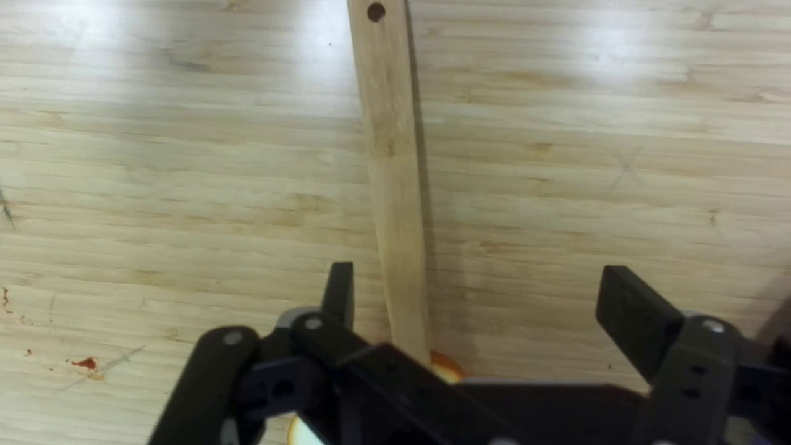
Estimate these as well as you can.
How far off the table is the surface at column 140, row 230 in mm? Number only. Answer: 0
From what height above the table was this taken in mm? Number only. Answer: 209
